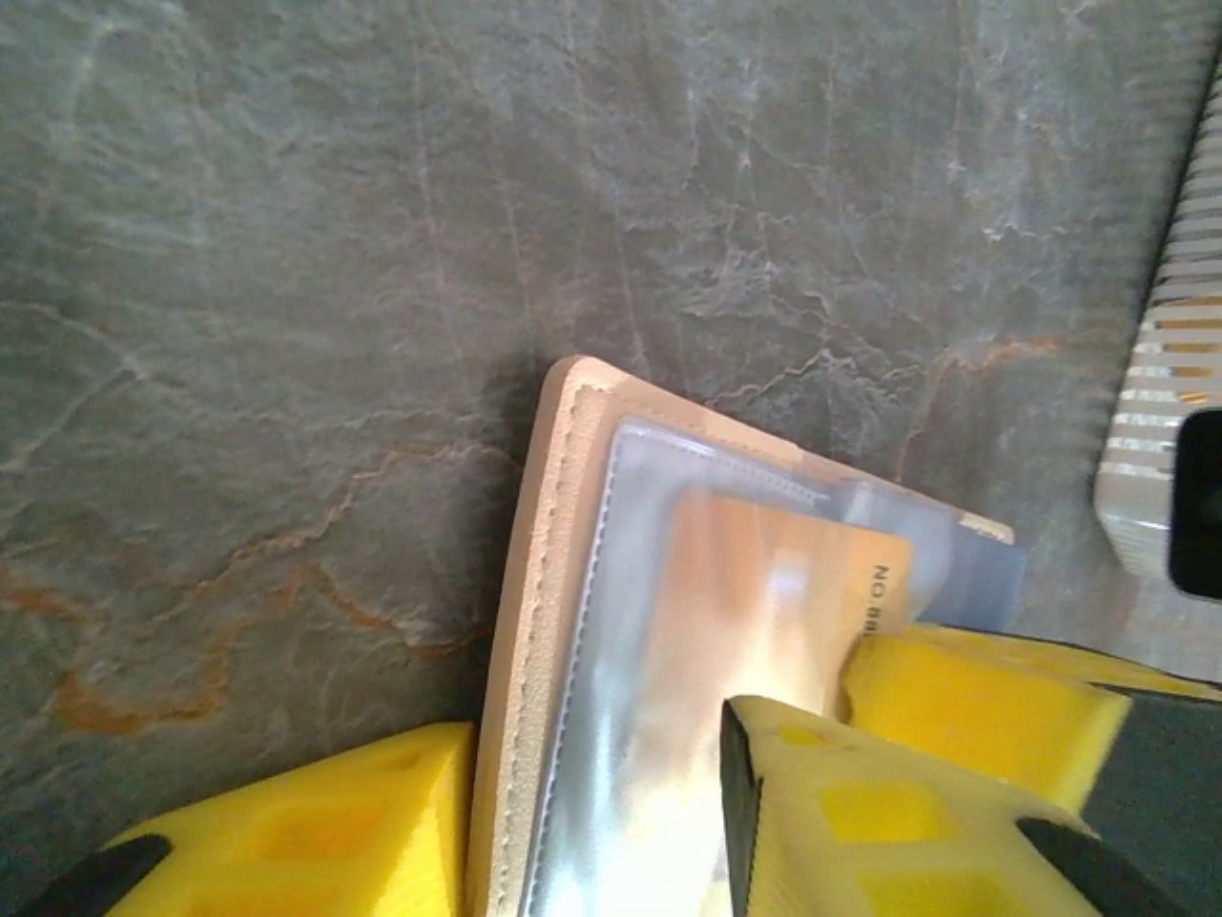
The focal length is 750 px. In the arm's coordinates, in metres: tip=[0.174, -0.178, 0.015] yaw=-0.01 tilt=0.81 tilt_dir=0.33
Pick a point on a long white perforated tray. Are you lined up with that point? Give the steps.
Long white perforated tray: pixel (1165, 381)
Spot straight below the gripper: (591, 727)
Error right in the image ≈ 0.269 m
Error up in the image ≈ 0.022 m
Image right, in the arm's axes = (cos(yaw), sin(yaw)) = (cos(-0.01), sin(-0.01)) = (1.000, -0.010)
Image up, in the arm's axes = (-sin(yaw), cos(yaw)) = (0.010, 1.000)
Move = error right · image right + error up · image up = 0.269 · (1.000, -0.010) + 0.022 · (0.010, 1.000) = (0.269, 0.019) m
New position = tip + move = (0.174, -0.178) + (0.269, 0.019) = (0.443, -0.159) m
Length of the move = √(0.269² + 0.019²) = 0.270 m
Lined up (within 0.02 m)? 0.270 ≥ 0.02, so no
